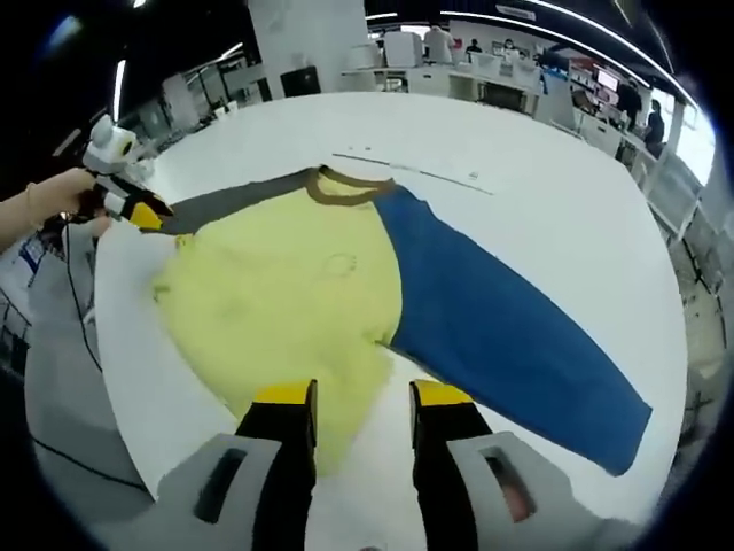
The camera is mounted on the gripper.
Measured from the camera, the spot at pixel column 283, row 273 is 25 cm away.
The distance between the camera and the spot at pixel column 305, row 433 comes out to 7 cm.
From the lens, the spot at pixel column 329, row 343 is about 19 cm away.
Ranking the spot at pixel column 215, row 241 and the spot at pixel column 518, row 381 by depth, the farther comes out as the spot at pixel column 215, row 241.
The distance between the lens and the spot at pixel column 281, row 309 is 22 cm.
